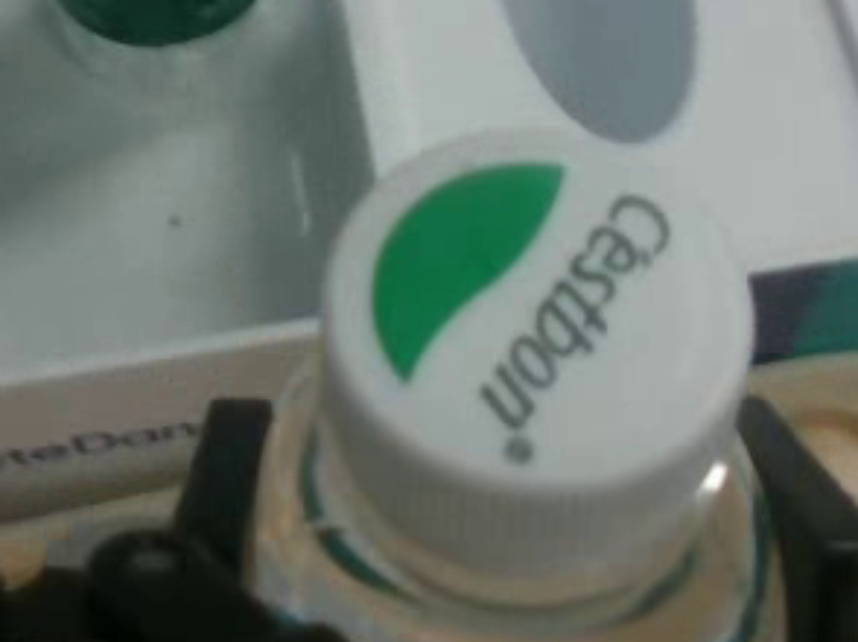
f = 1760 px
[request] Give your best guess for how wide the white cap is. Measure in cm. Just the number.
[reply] 3.2
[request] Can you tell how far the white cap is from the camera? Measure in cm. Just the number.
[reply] 13.6
